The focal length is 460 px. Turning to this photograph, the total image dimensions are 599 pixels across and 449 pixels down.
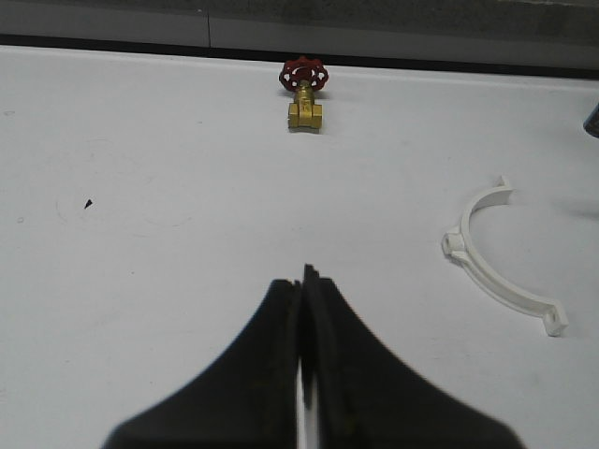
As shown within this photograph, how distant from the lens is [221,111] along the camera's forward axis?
484 mm

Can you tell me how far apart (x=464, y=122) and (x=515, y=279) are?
19.9cm

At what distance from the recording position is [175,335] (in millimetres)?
325

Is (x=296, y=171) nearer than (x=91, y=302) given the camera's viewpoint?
No

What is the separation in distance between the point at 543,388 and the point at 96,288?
327mm

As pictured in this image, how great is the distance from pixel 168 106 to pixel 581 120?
18.02 inches

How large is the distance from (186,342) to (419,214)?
22.7cm

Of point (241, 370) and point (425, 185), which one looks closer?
point (241, 370)

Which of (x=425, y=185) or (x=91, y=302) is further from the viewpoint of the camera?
(x=425, y=185)

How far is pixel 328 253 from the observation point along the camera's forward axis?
0.380 m

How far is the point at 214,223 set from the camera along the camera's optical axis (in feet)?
1.278

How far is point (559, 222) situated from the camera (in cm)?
42.4

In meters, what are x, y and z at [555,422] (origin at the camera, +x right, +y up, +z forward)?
(0.170, -0.146, 0.308)

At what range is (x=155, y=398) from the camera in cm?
30.2

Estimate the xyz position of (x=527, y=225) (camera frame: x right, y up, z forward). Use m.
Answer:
(0.206, -0.020, 0.419)

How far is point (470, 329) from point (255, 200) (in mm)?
204

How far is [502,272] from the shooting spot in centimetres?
38.3

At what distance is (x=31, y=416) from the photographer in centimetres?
28.4

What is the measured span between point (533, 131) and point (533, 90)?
0.082 m

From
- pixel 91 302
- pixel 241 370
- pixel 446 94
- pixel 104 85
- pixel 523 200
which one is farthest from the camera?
pixel 446 94

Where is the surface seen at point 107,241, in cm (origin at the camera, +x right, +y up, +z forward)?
(-15.4, -3.0, 36.9)

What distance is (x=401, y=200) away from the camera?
42.5cm

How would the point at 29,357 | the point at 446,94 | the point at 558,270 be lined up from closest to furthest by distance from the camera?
1. the point at 29,357
2. the point at 558,270
3. the point at 446,94
